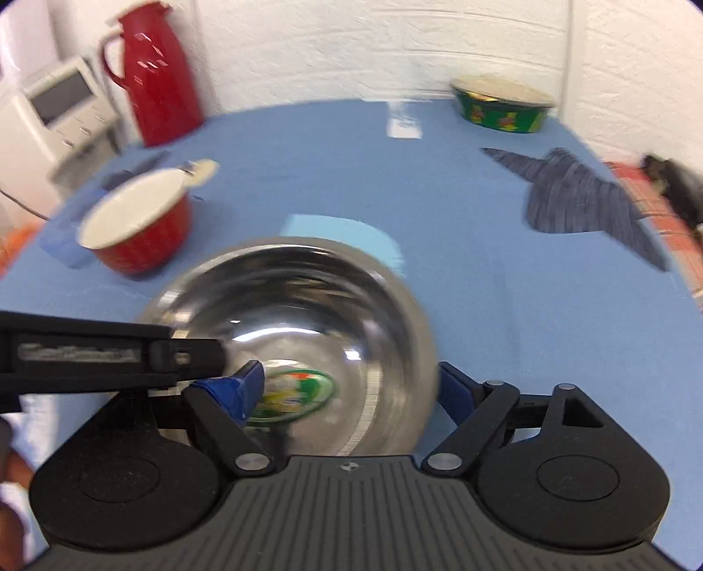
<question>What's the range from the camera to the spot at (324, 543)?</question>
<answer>around 3.6 cm</answer>
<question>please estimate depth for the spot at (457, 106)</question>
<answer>around 46.4 cm</answer>
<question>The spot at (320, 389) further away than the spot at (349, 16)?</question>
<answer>no</answer>
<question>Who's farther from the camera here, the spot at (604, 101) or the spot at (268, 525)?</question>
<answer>the spot at (604, 101)</answer>
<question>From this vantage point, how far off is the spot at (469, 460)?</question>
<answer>around 5.5 cm</answer>
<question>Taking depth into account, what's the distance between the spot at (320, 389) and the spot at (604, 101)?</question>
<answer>around 68.6 cm</answer>
